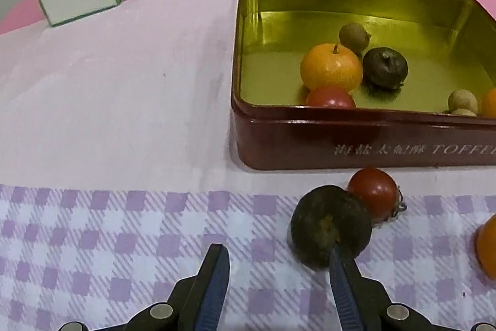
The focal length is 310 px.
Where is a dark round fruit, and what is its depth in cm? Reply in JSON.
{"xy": [327, 216], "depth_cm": 13.9}
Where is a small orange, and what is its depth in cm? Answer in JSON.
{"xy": [327, 64], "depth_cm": 18.5}
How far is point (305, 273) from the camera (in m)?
0.150
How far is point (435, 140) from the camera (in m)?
0.158
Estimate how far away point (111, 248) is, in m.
0.151
